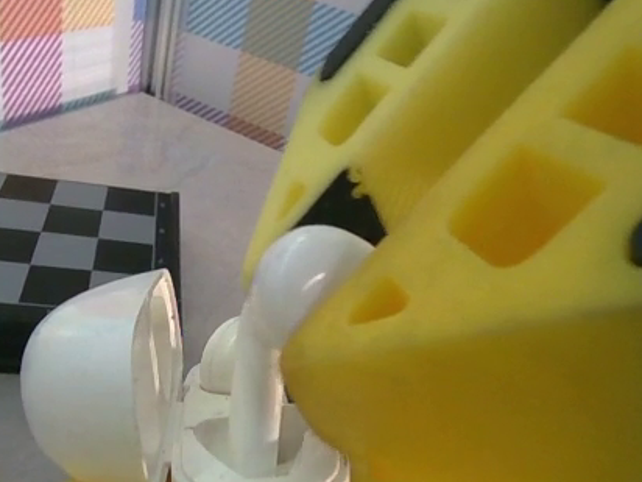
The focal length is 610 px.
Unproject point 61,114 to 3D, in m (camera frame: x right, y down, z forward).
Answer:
(-0.323, -0.158, 0.735)

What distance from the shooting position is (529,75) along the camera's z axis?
0.08m

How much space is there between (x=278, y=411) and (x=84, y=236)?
39.3 cm

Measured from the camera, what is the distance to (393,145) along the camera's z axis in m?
0.08

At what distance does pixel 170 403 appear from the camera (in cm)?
7.5

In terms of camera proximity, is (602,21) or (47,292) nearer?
(602,21)

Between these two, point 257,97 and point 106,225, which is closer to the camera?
point 106,225

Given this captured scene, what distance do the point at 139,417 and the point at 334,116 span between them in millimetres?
49

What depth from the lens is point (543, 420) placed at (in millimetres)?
49

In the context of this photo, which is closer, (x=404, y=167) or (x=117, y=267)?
(x=404, y=167)

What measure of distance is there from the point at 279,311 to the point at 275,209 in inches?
0.85

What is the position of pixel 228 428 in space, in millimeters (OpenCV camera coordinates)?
(-11, 21, 69)

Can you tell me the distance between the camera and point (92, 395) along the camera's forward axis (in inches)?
2.27

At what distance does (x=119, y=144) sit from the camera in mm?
654

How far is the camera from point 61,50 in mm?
696

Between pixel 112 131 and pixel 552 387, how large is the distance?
27.29 inches

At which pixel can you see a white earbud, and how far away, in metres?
(273, 343), 0.065 metres

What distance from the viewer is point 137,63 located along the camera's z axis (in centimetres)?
83.5
